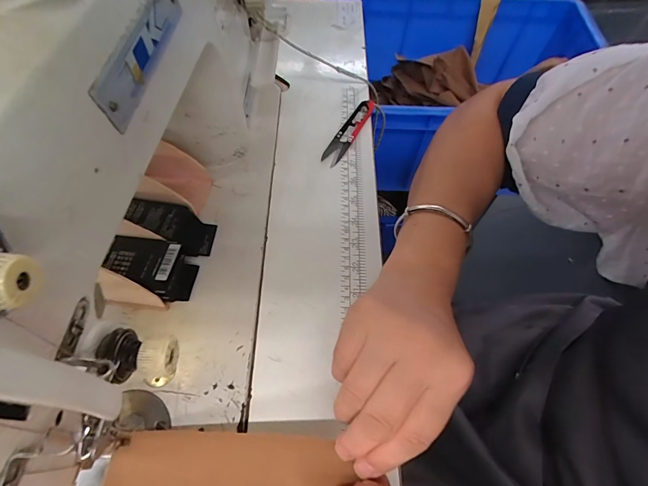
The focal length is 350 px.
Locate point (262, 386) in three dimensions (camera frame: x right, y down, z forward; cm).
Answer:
(-4.8, 11.3, 27.9)

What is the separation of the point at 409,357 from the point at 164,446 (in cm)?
18.6

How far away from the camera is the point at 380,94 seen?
2.363 feet

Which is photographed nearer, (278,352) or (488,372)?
(278,352)

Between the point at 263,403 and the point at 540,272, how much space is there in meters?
0.41

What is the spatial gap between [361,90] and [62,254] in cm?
39.7

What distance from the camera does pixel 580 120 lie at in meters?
0.26

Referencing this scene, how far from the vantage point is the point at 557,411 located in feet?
1.12

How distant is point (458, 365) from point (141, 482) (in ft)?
0.73

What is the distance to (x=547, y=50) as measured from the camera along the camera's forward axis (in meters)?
0.73

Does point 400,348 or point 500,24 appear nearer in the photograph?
point 400,348

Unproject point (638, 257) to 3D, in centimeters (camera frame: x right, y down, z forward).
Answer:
(27.5, 1.3, 31.0)

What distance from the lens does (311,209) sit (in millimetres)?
366

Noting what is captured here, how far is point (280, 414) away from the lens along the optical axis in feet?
0.89

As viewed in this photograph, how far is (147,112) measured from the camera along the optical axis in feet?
0.61

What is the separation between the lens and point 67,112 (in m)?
0.14

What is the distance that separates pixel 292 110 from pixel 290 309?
25.3cm

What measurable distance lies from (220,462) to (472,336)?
32.9cm

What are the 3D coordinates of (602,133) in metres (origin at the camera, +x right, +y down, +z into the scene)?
(0.198, -0.078, 0.252)

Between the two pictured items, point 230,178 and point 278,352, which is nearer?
point 278,352

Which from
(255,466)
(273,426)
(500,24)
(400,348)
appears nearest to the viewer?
(400,348)

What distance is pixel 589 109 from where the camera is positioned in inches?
10.22

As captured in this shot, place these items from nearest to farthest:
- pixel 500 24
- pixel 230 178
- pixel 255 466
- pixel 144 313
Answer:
pixel 255 466 < pixel 144 313 < pixel 230 178 < pixel 500 24
